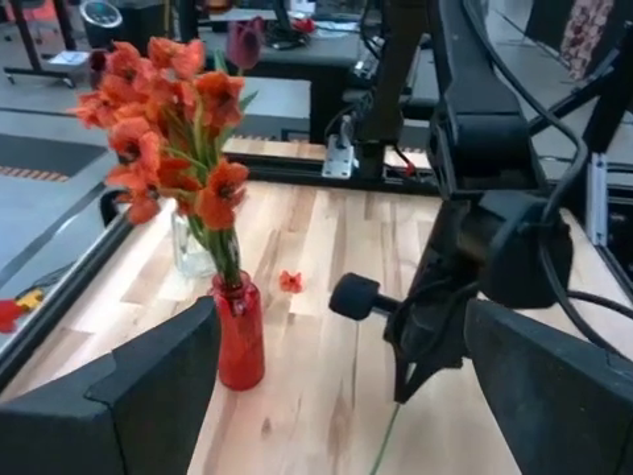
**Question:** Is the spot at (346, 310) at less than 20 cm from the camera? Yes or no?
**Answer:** no

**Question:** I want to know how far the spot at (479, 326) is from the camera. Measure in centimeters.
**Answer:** Close to 10.0 cm.

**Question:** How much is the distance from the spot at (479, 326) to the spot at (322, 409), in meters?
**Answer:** Close to 0.367 m.

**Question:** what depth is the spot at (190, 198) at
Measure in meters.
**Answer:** Depth: 0.248 m.

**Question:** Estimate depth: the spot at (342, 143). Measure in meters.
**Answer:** It's roughly 0.898 m from the lens.

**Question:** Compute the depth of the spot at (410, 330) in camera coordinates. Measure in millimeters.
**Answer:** The camera is 365 mm from the spot at (410, 330).

